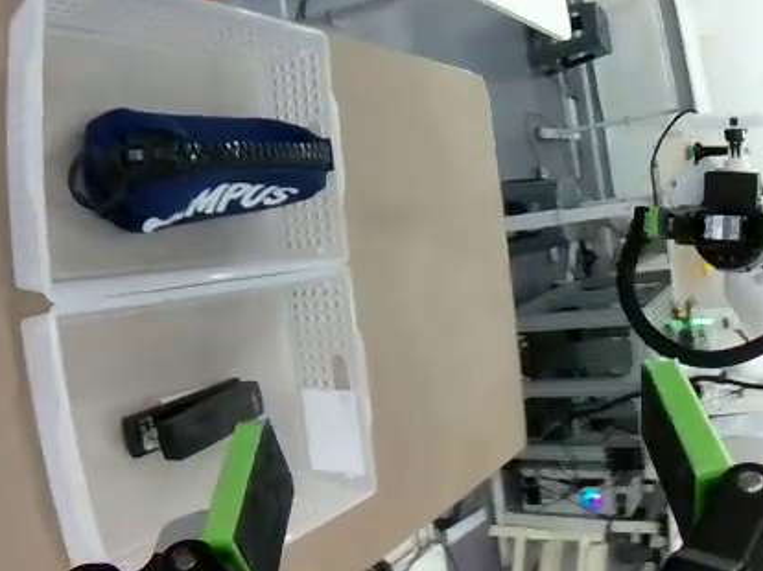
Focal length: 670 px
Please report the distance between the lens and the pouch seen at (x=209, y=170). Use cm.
It's about 43.0 cm away.
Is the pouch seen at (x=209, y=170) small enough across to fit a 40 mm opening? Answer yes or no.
No.
